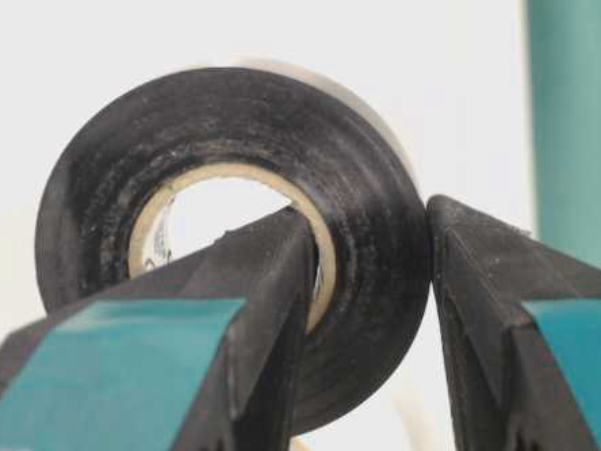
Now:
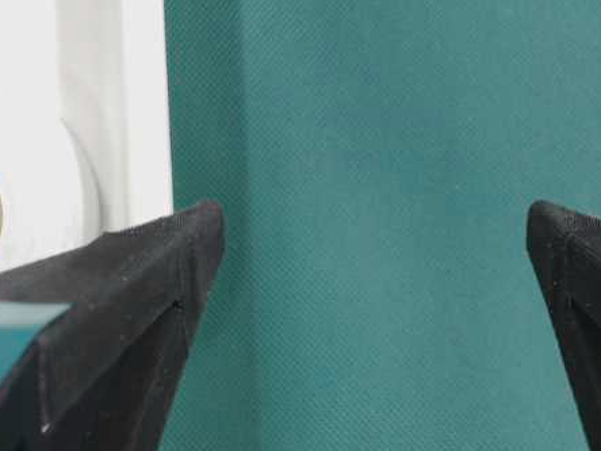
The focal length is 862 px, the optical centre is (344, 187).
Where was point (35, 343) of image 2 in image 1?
on the gripper
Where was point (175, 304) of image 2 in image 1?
on the gripper
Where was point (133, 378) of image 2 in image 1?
on the gripper
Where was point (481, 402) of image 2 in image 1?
out of view
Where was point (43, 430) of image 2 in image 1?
on the gripper
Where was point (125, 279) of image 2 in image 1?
on the gripper
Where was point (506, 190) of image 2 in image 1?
out of view
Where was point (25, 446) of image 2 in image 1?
on the gripper
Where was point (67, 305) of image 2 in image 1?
on the gripper
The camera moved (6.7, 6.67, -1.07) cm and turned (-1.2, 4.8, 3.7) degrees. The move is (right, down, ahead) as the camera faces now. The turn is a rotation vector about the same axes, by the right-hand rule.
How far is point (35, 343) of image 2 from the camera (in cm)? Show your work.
Match in image 1: it moves with the camera, so can't triangulate
Depth ≈ 9.4 cm
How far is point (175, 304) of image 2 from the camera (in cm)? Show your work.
Match in image 1: it moves with the camera, so can't triangulate
Depth ≈ 14.3 cm
